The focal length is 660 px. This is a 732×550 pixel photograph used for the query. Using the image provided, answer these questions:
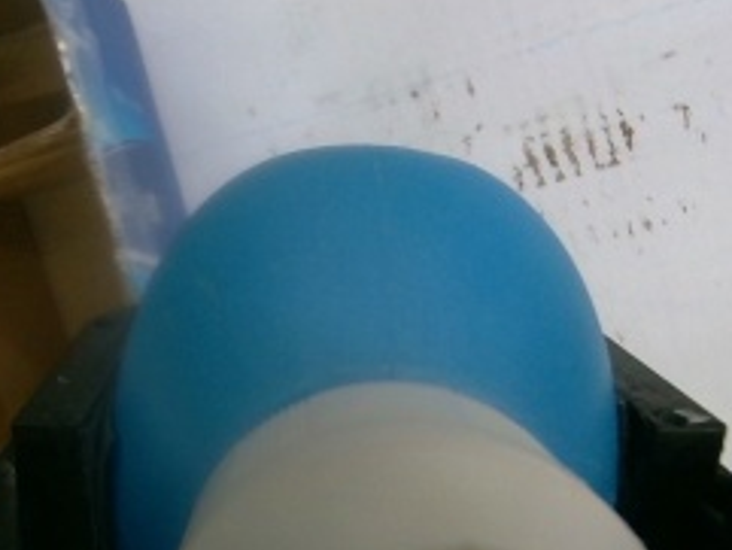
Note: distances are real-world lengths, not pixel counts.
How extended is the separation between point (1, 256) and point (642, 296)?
368mm

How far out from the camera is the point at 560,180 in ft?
1.34

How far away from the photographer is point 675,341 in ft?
1.41

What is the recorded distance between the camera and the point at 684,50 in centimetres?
41.0

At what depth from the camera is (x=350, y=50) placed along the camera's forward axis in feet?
1.26

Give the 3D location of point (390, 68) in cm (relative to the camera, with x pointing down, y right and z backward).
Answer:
(-11.8, 1.2, -38.9)

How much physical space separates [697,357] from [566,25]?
213 mm

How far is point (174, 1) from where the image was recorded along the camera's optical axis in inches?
14.55

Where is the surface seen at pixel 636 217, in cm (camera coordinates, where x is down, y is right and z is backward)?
(-3.3, 15.6, -41.7)

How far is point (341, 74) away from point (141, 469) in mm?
341

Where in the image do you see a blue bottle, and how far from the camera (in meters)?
(362,308), 0.075 meters

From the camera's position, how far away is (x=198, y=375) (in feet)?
0.24

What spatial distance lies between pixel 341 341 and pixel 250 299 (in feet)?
0.04

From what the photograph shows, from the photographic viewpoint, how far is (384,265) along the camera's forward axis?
78 mm

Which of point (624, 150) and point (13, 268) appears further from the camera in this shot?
point (624, 150)

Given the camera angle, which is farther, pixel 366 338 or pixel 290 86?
pixel 290 86

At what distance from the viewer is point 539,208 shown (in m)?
0.41

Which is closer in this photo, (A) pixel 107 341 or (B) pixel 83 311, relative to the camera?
(A) pixel 107 341
